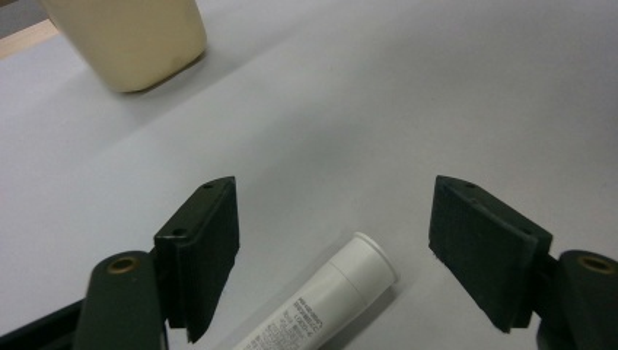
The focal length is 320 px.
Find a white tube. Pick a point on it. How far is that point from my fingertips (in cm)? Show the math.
Where the fingertips would meet: pixel (335, 196), depth ≈ 11.4 cm
White tube: pixel (321, 302), depth ≈ 11.9 cm
Ahead = object depth − fingertip depth = 11.9 − 11.4 = 0.5 cm
Right of the fingertips ≈ -0.5 cm
Down from the fingertips ≈ 4.0 cm
Straight-line distance = √(ahead² + right² + down²) = √(0.5² + (-0.5)² + 4.0²) = 4.1 cm
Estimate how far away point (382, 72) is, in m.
0.226
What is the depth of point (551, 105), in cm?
19.5
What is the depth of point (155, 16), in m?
0.202
